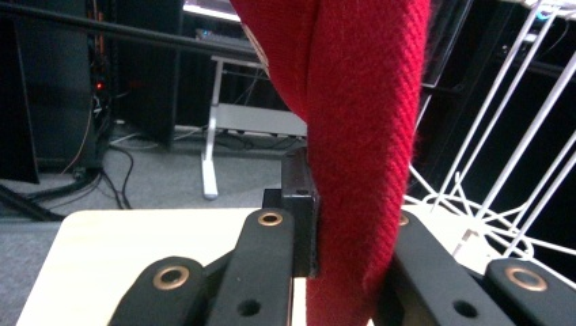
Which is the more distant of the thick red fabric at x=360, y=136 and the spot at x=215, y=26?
the spot at x=215, y=26

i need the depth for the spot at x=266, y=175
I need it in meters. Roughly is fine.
1.83 m

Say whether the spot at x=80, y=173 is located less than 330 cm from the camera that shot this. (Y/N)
Y

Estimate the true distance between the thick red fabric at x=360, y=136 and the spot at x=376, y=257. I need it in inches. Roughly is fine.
1 in

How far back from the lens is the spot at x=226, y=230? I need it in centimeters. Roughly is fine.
49 cm

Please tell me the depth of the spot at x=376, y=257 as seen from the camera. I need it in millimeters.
65 mm

